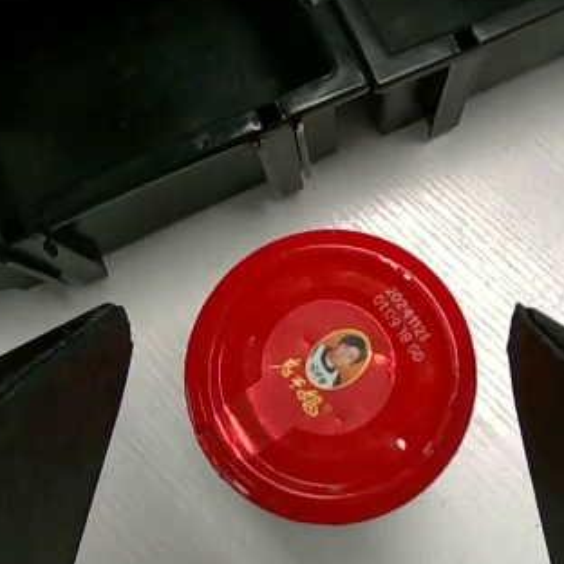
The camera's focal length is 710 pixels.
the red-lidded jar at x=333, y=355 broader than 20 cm No
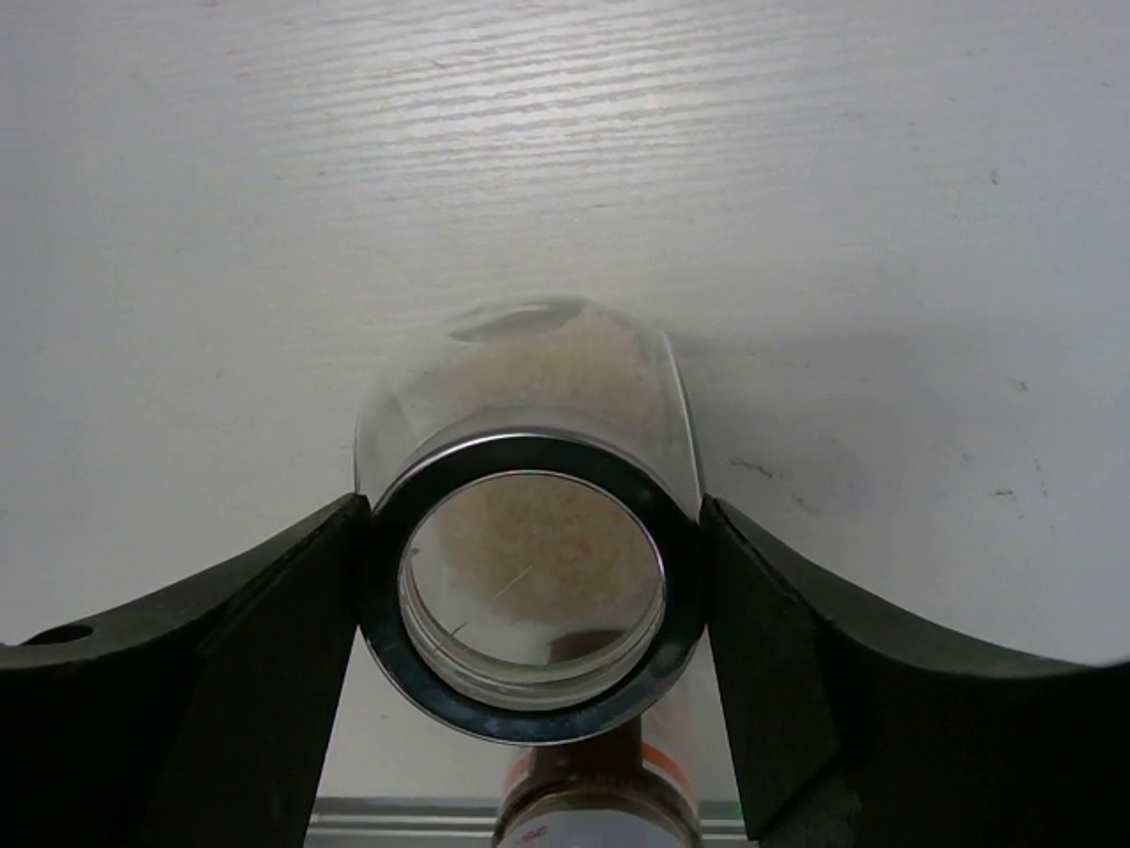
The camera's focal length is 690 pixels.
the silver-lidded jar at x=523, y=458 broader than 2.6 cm Yes
